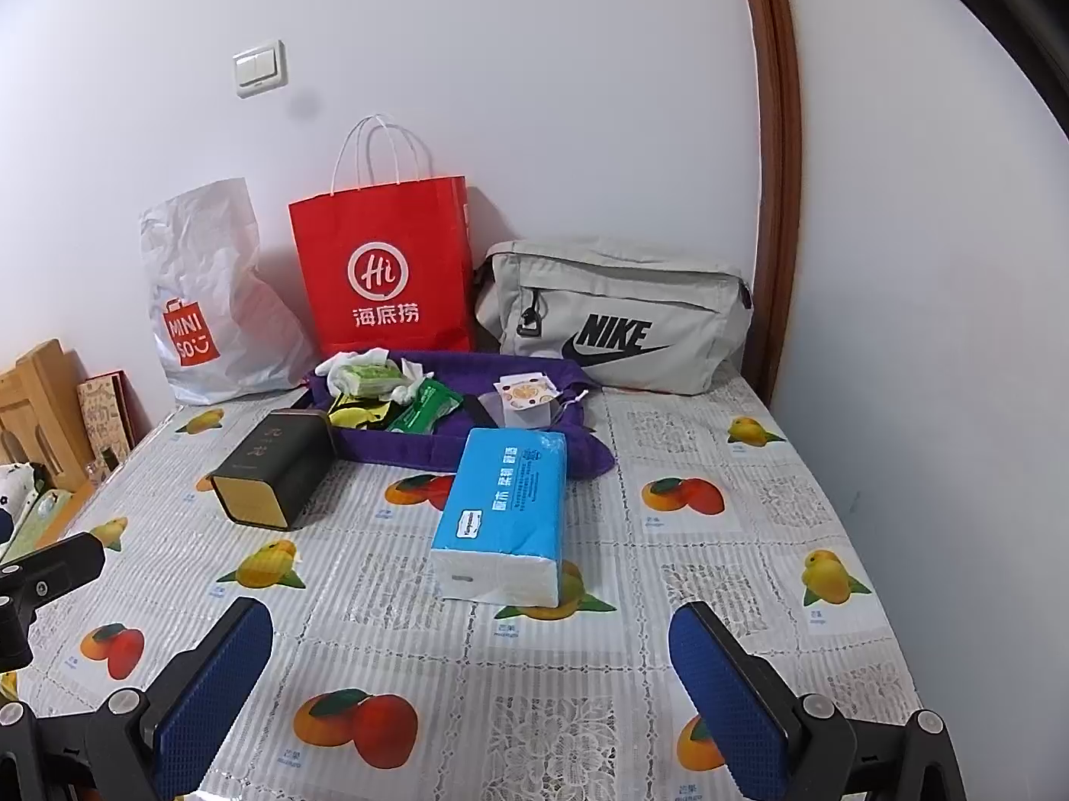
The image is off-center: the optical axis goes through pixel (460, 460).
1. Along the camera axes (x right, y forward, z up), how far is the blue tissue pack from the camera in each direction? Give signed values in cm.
(1.8, 31.5, -5.4)
